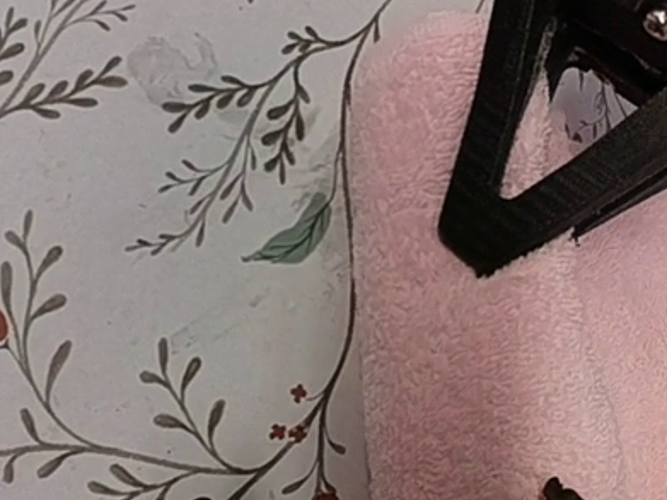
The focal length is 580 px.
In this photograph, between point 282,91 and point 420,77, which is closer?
point 420,77

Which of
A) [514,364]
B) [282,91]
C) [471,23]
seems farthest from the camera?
[282,91]

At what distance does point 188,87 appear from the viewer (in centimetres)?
13.7

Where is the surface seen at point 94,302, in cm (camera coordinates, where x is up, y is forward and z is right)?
(-1.2, 11.9, -5.2)

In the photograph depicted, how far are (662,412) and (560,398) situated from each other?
0.247ft

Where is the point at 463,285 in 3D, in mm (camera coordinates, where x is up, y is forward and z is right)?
(-7, 116, 26)

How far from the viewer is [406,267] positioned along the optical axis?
124 millimetres

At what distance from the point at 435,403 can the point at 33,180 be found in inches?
3.91

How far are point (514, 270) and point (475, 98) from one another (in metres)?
0.04

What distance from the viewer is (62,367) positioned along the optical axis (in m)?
0.11

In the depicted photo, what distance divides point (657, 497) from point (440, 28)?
0.457 feet

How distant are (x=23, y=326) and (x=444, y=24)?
0.383 feet

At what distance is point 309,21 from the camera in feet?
0.51

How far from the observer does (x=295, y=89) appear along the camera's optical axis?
5.89 inches

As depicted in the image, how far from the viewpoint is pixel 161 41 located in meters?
0.14

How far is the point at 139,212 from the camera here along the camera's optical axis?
0.13 m

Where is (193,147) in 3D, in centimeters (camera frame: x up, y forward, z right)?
(2.4, 13.5, -3.4)

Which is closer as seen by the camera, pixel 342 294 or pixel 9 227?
pixel 9 227

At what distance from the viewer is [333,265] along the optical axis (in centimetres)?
14.5

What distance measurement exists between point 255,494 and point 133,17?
11.9cm

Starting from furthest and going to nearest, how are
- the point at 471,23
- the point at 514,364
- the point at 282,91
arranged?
the point at 282,91 > the point at 471,23 > the point at 514,364

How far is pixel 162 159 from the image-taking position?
5.18 inches
